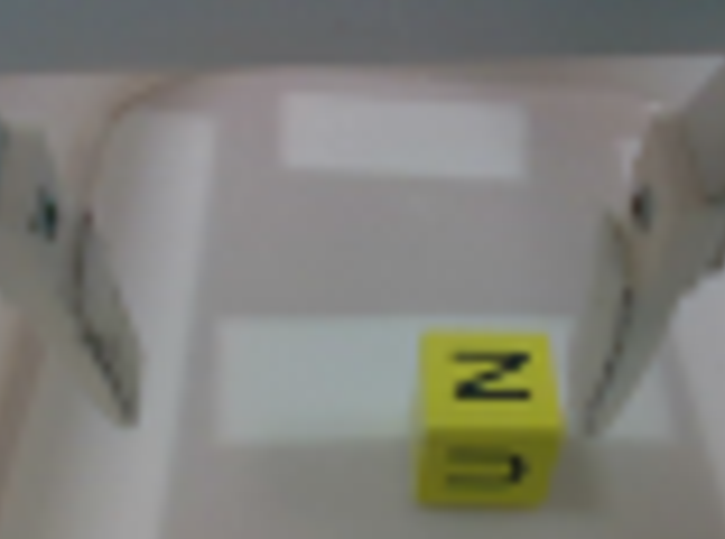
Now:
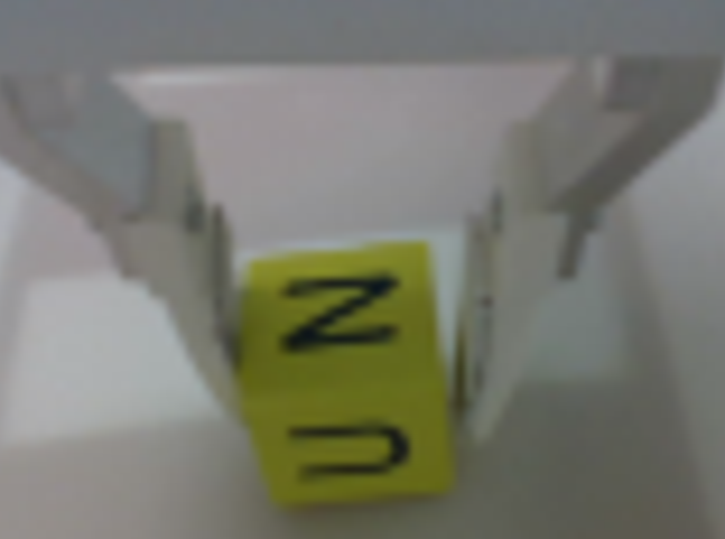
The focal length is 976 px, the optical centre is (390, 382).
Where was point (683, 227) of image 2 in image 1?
[708, 348]
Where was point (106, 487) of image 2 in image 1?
[313, 493]
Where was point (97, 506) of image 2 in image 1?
[308, 505]
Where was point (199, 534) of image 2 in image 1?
[387, 533]
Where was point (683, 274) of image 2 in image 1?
[710, 382]
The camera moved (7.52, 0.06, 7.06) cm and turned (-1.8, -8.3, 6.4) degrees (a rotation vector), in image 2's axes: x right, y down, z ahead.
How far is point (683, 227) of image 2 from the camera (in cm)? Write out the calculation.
In image 1: (708, 348)
Lens distortion: small
With the camera's turn undone = (708, 348) rotated by (1.8, 8.3, -6.4) degrees = (866, 269)
Parallax in x = 866 − 683 = 183 px
Pixels from centre = 866 − 390 = 476 px
Depth = (focal length × move right − pixels from centre × move ahead) / parallax = (976 × 7.52 − 476 × 7.06) / 183 = (7339.52 − 3360.56) / 183 = 3978.96 / 183 = 21.7 cm
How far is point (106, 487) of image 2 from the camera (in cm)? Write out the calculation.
In image 1: (313, 493)
Lens distortion: small
With the camera's turn undone = (313, 493) rotated by (1.8, 8.3, -6.4) degrees = (465, 462)
Parallax in x = 465 − 106 = 359 px
Pixels from centre = 465 − 390 = 75 px
Depth = (focal length × move right − pixels from centre × move ahead) / parallax = (976 × 7.52 − 75 × 7.06) / 359 = (7339.52 − 529.5) / 359 = 6810.02 / 359 = 19.0 cm
